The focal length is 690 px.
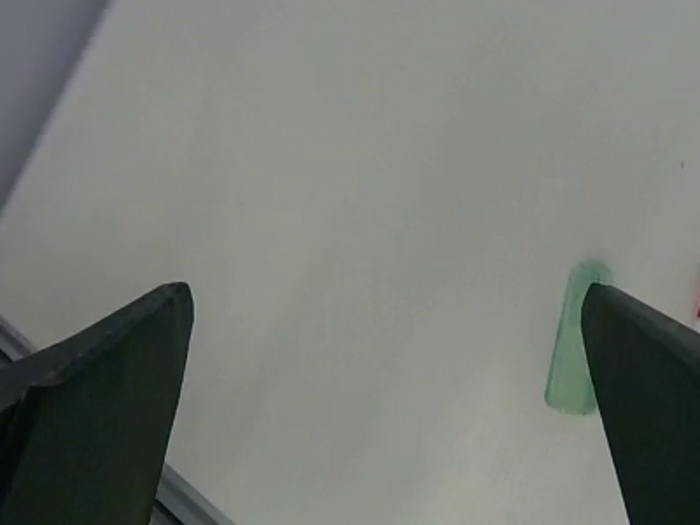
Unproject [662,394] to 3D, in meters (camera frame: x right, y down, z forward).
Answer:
(0.048, 0.020, 0.104)

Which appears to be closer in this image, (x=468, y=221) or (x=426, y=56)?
(x=468, y=221)

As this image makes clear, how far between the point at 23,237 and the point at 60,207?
5.6 centimetres

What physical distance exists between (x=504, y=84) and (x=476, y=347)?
0.18m

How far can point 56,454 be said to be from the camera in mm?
94

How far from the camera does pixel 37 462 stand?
8.9 cm

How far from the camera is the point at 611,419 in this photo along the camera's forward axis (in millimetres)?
131

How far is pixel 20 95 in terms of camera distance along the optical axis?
0.73 metres

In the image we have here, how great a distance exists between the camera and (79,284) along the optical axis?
638 millimetres

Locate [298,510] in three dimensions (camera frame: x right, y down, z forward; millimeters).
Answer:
(-33, 161, 463)

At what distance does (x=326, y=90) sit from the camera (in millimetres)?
536

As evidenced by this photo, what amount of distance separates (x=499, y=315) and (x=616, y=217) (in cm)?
9.1

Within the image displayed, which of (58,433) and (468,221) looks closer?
(58,433)

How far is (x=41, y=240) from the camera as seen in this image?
0.69m

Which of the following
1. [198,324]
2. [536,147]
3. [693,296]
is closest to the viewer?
[693,296]

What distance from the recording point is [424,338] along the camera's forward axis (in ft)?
1.45

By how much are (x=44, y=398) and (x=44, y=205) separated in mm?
666

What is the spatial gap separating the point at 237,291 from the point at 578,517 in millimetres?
290

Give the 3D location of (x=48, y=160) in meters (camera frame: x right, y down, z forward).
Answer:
(-0.308, -0.106, 0.713)

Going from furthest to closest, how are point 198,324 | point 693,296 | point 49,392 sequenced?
point 198,324 → point 693,296 → point 49,392

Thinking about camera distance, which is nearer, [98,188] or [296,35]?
[296,35]

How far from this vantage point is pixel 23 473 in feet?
0.28

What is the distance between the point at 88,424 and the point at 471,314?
1.133 feet
